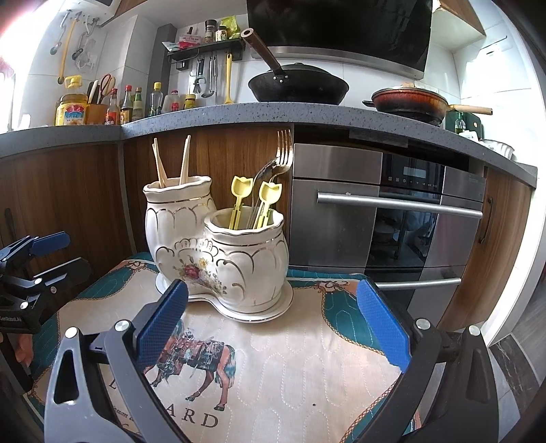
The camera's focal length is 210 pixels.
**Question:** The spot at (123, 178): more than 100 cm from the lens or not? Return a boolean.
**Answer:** false

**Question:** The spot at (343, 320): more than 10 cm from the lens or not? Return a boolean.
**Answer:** true

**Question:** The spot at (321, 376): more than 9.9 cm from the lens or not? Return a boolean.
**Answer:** true

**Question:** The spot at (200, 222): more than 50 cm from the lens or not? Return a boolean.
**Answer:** false

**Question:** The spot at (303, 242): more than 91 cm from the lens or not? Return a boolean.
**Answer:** false

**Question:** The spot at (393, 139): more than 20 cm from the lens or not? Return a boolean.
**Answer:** true

